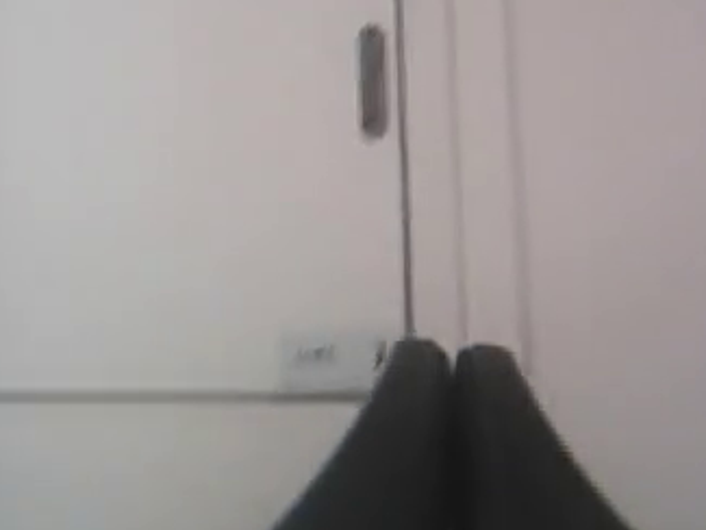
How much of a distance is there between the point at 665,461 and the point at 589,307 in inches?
5.91

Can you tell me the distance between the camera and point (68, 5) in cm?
114.6

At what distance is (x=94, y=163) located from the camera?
44.59 inches

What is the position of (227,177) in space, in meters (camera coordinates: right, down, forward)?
(-0.129, -0.091, 1.110)

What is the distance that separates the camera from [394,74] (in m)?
1.074

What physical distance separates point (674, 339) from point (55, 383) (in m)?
0.610

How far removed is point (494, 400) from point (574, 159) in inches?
36.96

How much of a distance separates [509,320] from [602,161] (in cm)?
17.6

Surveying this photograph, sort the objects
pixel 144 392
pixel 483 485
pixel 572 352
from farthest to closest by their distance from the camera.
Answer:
pixel 144 392, pixel 572 352, pixel 483 485

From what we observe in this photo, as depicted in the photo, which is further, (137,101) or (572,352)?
(137,101)

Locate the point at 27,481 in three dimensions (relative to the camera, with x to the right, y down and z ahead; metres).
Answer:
(-0.318, 0.209, 1.133)

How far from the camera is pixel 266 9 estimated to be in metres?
1.114

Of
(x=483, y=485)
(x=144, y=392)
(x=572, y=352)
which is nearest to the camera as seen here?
(x=483, y=485)

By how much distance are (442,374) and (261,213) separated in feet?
3.289

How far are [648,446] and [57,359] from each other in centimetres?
58.6

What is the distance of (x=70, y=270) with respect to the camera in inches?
44.53

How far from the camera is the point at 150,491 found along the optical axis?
111.1 cm

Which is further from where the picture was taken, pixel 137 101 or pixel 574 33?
pixel 137 101

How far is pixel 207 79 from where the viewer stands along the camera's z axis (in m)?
1.119

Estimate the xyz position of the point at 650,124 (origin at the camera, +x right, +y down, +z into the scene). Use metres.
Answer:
(0.285, -0.133, 1.000)

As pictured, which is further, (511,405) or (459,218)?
(459,218)

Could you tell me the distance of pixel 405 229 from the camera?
3.478 ft

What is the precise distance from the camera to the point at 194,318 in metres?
1.109
